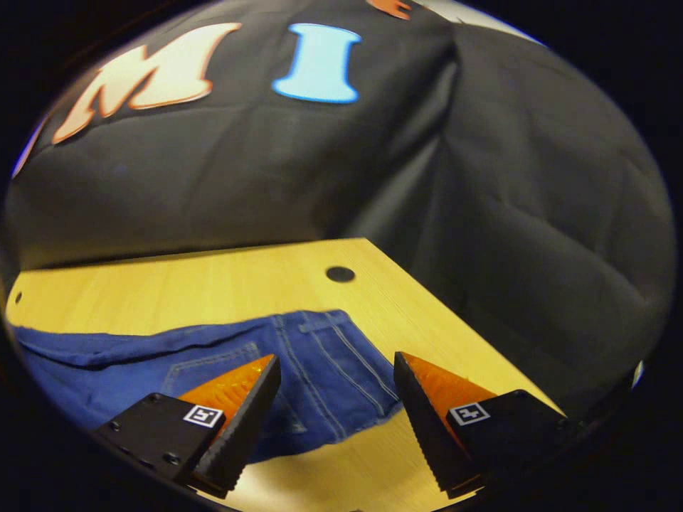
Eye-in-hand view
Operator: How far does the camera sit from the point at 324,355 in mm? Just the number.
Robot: 243
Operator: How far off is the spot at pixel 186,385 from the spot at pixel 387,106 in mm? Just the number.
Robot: 580
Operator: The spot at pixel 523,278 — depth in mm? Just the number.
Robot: 477
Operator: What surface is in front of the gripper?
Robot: a light wooden tabletop
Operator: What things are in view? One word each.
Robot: denim, table, letters, backdrop, gripper
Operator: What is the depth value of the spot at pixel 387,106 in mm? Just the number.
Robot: 349
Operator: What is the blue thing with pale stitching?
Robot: a denim garment
